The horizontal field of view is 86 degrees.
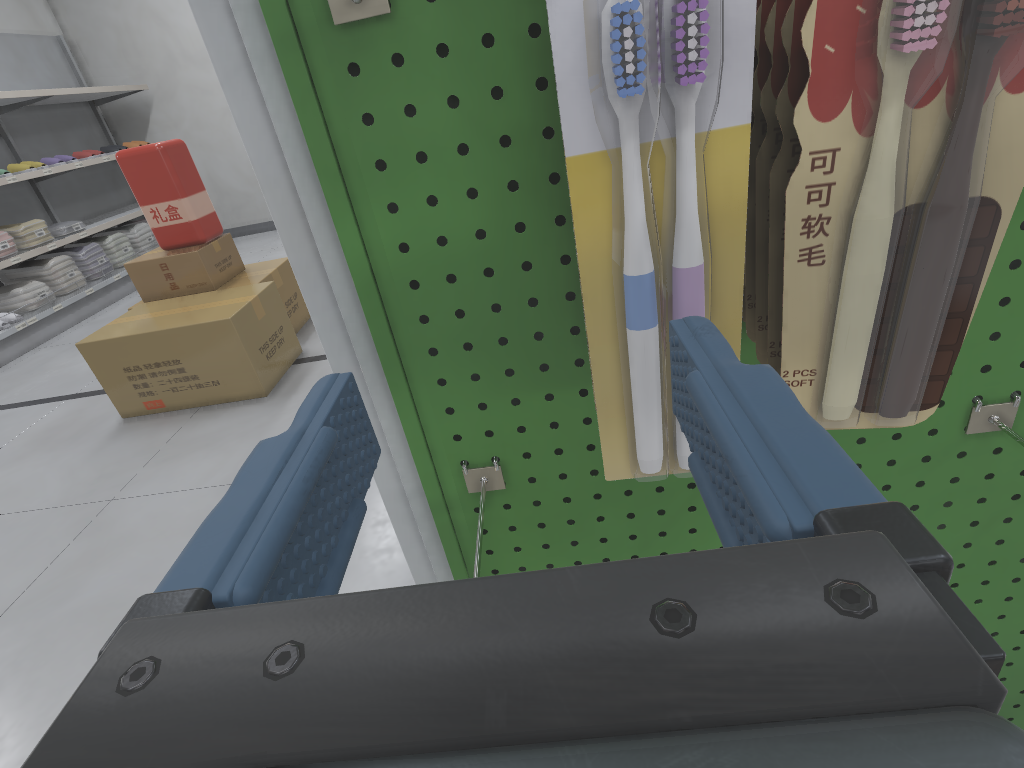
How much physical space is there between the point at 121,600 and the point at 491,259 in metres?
1.45

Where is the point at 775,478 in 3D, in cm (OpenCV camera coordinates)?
(4.1, 1.5, 8.6)

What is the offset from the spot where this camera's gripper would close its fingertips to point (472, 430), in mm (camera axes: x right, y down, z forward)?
(-31, 34, 265)

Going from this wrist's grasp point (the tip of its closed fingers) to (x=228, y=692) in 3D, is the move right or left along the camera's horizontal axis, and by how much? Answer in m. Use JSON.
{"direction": "left", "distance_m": 0.032}

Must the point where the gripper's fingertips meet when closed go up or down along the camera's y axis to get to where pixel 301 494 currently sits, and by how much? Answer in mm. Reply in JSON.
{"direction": "down", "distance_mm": 20}

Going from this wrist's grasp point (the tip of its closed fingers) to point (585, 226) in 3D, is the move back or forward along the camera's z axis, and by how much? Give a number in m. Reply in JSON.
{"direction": "forward", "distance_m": 0.044}

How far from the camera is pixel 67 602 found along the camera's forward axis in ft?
4.38

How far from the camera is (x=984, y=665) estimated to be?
4.8 cm

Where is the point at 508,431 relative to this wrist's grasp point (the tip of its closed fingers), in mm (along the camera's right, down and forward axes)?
(-4, 34, 264)

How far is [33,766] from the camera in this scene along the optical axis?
0.06 meters

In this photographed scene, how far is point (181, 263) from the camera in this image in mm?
2349

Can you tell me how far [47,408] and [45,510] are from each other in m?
0.98

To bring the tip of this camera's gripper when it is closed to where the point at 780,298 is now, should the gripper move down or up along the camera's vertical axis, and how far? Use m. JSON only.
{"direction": "up", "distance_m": 0.040}

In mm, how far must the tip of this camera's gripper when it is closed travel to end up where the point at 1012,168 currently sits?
181

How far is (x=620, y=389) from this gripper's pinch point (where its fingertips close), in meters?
0.09

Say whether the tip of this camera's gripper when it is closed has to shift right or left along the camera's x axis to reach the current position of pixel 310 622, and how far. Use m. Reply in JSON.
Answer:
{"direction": "left", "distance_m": 0.025}

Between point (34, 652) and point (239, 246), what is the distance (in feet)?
14.19

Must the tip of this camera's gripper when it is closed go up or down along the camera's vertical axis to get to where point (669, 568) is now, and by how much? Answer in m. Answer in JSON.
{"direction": "down", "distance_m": 0.020}

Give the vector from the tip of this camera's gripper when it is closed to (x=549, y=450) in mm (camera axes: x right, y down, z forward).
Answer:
(28, 50, 272)

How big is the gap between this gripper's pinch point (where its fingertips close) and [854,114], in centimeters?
14.5
